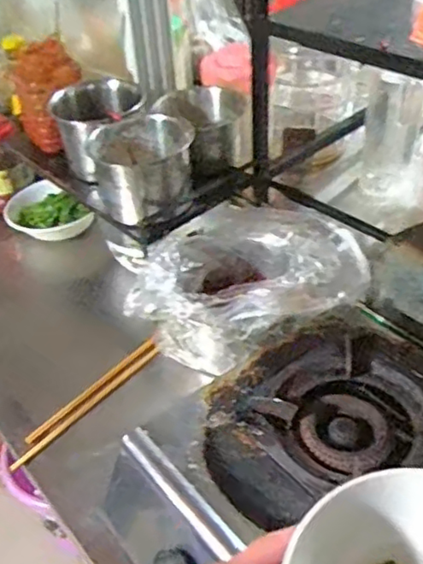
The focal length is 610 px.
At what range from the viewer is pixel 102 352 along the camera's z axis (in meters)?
1.140

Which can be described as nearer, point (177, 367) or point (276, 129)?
point (177, 367)

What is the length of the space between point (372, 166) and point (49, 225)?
0.561 metres

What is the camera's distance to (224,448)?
56.0 centimetres

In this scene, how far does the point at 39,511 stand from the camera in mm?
1192

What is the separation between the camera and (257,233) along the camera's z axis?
82.8 cm

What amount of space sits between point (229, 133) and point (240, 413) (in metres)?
0.406

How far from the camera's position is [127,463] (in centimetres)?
57.6

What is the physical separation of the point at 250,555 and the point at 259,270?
1.828 feet

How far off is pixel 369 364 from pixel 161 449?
23.6 cm

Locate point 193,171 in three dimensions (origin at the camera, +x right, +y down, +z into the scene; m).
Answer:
(-0.023, -0.142, 0.791)

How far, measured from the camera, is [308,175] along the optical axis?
1.146 metres

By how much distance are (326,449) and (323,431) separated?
0.069ft

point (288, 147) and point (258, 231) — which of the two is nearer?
point (258, 231)

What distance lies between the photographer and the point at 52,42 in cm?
90.1

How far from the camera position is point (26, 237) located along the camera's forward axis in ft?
3.482

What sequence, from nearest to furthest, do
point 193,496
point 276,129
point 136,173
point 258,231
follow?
1. point 193,496
2. point 136,173
3. point 258,231
4. point 276,129

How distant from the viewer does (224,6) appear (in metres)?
1.447

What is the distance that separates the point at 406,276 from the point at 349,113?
535 mm

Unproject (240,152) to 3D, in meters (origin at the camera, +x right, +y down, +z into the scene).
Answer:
(0.041, -0.187, 0.895)

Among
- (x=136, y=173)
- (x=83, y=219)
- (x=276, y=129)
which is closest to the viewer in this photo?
(x=136, y=173)

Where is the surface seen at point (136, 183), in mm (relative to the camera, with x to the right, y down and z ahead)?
(-94, -123, 766)
